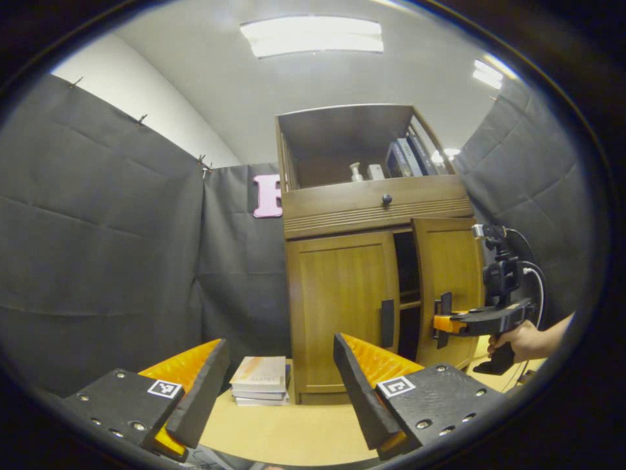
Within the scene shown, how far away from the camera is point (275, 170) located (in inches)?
57.29

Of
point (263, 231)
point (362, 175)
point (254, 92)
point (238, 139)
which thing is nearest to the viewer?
point (362, 175)

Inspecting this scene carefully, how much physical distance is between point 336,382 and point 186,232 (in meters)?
1.19

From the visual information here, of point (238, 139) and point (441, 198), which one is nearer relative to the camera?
point (441, 198)

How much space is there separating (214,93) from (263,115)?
652 millimetres

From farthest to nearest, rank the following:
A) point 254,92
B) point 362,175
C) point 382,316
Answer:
point 254,92
point 362,175
point 382,316

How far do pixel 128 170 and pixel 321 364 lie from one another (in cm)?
138.5

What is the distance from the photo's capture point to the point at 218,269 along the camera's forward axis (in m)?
1.14

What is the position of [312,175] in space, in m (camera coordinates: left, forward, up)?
(-0.002, 1.031, 0.342)

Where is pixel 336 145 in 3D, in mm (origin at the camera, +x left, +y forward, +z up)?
(-134, 953, 504)

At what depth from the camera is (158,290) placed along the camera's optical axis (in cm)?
81.1

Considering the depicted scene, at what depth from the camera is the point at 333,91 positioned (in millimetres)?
1686

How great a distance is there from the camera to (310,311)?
53.0cm

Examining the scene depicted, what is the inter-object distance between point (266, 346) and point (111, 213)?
1.20m

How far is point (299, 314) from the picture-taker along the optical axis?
529 mm

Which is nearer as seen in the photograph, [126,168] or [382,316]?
[382,316]

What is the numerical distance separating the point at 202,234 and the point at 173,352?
0.85 m

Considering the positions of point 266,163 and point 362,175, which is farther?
point 266,163

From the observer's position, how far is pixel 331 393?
475mm

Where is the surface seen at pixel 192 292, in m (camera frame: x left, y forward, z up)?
(0.677, 1.008, -0.381)

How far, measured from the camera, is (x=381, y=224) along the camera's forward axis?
1.790 feet

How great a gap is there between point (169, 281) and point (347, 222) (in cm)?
96.6

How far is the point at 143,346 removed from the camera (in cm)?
60.1
